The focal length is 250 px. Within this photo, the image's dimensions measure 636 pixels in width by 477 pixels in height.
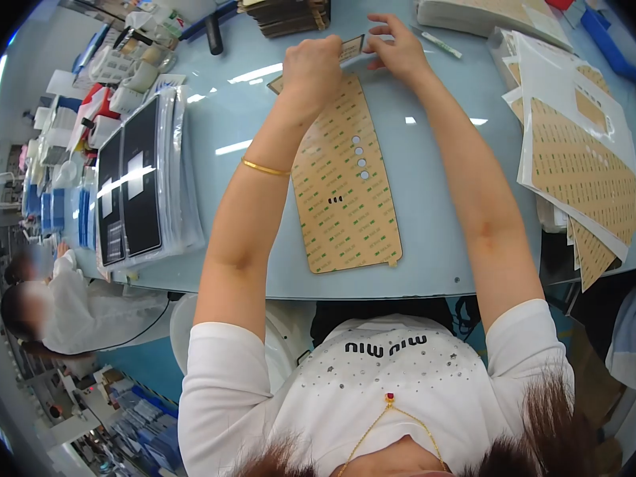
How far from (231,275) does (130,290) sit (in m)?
0.819

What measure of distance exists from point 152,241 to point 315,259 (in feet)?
0.873

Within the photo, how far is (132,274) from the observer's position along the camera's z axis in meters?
0.468

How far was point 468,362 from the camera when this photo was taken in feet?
0.629

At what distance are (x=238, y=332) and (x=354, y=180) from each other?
0.236m

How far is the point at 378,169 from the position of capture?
1.027ft

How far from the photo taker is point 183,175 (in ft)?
1.200

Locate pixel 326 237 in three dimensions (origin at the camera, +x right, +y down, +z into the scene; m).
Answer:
(0.011, -0.001, 0.336)

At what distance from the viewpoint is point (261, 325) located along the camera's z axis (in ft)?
0.833

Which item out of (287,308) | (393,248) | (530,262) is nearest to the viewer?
(530,262)

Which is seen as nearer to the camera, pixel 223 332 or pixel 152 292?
pixel 223 332

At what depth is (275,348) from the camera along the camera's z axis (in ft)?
2.001

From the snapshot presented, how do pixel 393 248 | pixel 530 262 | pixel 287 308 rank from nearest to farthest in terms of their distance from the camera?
1. pixel 530 262
2. pixel 393 248
3. pixel 287 308

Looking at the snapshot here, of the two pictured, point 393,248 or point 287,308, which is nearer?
point 393,248

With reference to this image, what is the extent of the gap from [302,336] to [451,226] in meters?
0.646

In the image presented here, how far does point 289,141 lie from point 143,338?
43.07 inches

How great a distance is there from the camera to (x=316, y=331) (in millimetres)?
575

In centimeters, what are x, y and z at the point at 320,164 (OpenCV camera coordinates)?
(0.4, -10.4, 33.2)

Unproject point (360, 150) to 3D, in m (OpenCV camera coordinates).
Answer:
(0.058, -0.120, 0.317)

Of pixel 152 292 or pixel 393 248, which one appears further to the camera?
pixel 152 292

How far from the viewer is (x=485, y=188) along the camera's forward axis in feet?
0.728

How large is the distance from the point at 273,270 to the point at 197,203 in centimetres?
17.6

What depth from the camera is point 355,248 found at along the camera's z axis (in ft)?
1.070
